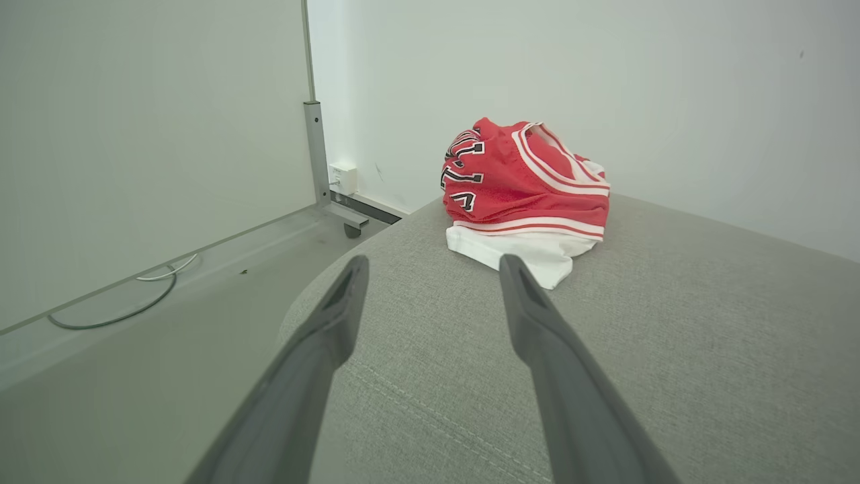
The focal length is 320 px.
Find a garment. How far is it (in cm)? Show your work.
Position in the image: (527, 190)
Endpoints: (443, 166), (603, 229)
Apparent size = sqrt((603 - 443)**2 + (229 - 166)**2) = 172 px
Actual size ~ 18.0 cm
Depth = focal length * actual size / apparent size = 320 * 18.0 / 172 = 33.5 cm
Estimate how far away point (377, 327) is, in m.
0.270
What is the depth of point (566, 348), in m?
0.071
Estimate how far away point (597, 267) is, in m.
0.319
